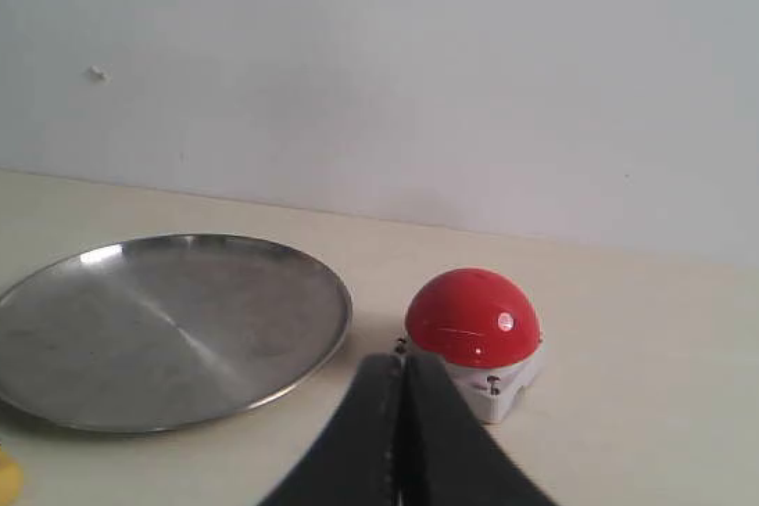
### What's the left-right separation from the fingertips to the plate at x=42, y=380? Report lengths in centimetres.
Just about 23 cm left.

### Check whether the red button sits less than 75 cm away from the jaw tips.
Yes.

